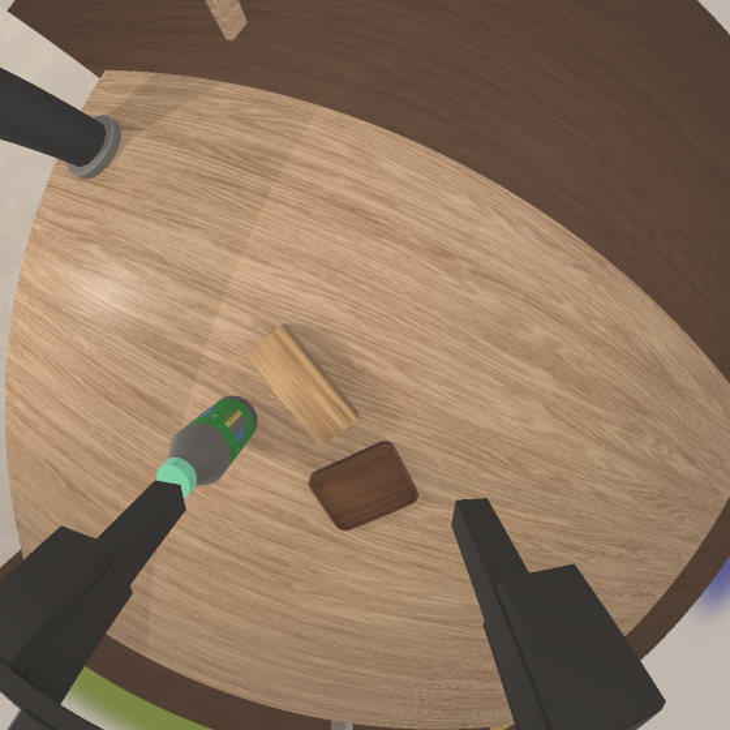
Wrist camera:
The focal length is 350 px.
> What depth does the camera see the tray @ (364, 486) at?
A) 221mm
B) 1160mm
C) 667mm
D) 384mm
D
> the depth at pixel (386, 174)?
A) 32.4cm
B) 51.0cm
A
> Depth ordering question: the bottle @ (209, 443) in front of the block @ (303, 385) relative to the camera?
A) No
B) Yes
B
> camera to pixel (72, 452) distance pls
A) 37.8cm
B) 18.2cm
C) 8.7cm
A
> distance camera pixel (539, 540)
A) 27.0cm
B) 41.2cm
B
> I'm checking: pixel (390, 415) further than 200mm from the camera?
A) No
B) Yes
B
